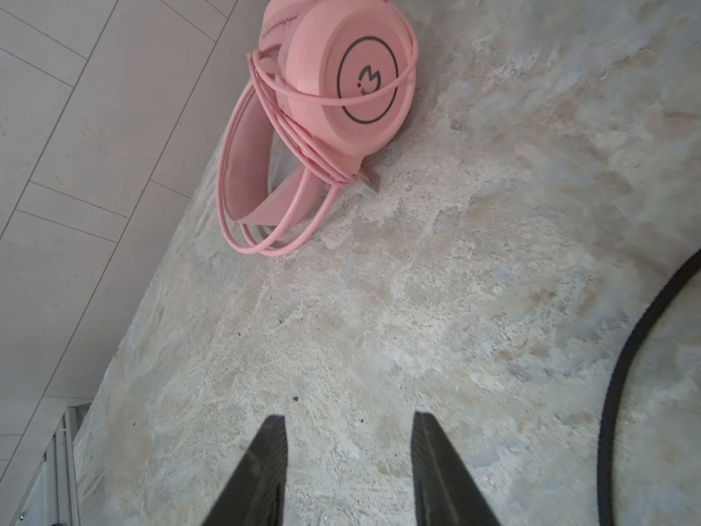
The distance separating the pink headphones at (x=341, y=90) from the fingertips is 195 mm.
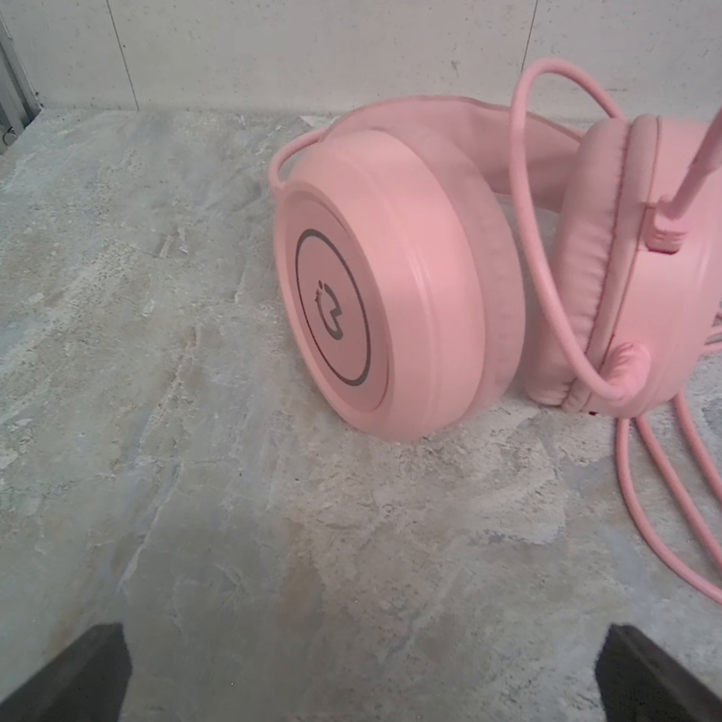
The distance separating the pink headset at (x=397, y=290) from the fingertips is 87 mm.
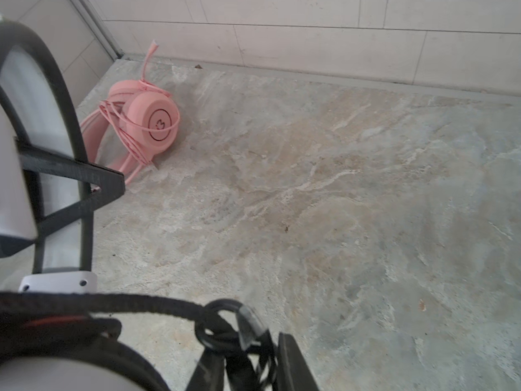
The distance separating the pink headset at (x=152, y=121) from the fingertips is 439 mm.
